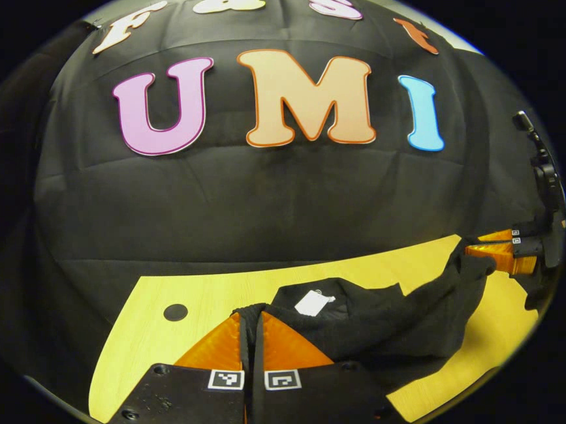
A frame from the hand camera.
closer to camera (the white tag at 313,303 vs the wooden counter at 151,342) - The wooden counter.
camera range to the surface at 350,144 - 46.5 cm.
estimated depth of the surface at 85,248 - 40.8 cm.
